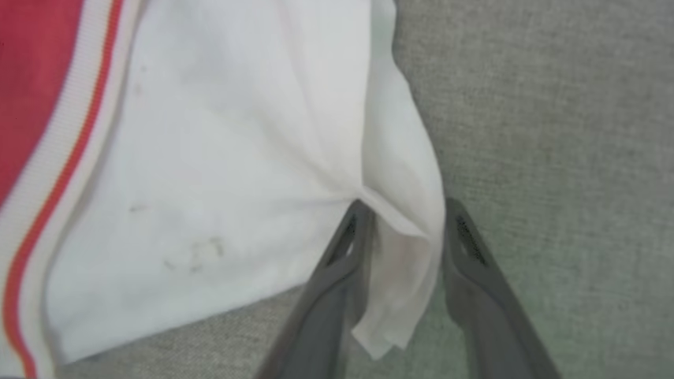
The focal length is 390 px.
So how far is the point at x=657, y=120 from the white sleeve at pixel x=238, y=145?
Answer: Approximately 11.9 centimeters.
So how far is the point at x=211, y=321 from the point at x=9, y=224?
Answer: Approximately 6.4 centimeters.
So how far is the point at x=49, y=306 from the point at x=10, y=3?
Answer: Approximately 8.8 centimeters.
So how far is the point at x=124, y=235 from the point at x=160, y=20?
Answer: Approximately 6.0 centimeters.
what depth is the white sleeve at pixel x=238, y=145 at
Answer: Approximately 10.9 centimeters.
